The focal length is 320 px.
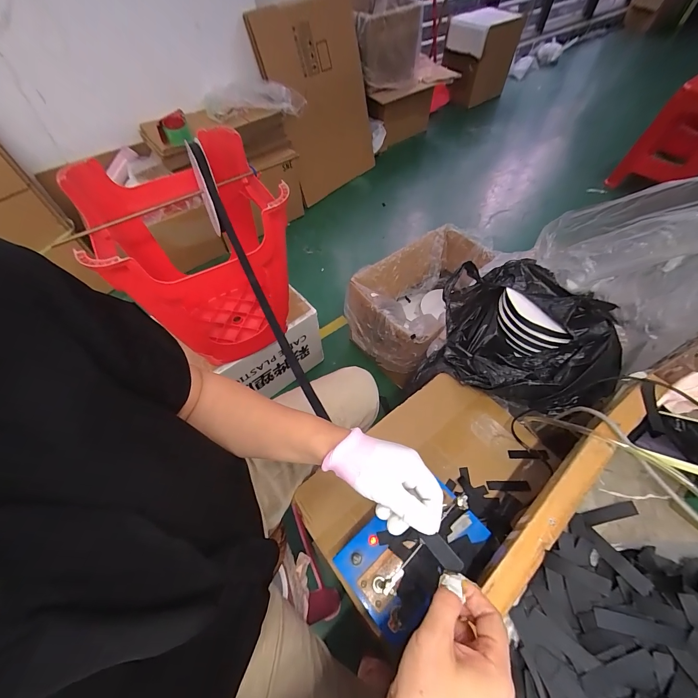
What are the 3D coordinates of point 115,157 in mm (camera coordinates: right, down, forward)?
(-951, -776, 1300)

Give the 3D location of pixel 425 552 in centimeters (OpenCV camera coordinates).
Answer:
(9.5, 25.3, 39.3)

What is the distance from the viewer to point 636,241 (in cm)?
44.1

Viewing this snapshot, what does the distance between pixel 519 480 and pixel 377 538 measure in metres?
0.304

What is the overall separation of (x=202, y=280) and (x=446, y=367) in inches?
31.80

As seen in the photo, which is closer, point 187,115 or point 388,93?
point 187,115

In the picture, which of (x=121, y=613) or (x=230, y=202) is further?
(x=230, y=202)

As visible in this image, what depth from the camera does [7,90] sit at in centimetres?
106.8

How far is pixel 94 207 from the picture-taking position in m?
0.695

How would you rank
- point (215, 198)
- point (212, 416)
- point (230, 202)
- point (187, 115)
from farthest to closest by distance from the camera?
point (187, 115) > point (230, 202) > point (215, 198) > point (212, 416)

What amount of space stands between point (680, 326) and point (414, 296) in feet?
2.957

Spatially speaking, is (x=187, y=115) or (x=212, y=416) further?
(x=187, y=115)

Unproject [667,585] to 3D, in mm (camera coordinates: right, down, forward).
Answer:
(316, 235, 312)

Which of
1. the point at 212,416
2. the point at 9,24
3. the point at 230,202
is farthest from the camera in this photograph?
the point at 9,24

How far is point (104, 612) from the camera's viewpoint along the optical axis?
0.538 feet

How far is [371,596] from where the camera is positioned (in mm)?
373

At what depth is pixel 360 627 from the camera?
853mm

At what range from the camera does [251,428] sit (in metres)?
0.345

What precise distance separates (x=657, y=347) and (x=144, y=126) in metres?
1.804

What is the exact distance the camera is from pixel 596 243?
1.546 feet

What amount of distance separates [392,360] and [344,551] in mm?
691

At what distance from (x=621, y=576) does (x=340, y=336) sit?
1.107m

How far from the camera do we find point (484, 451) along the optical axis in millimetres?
596
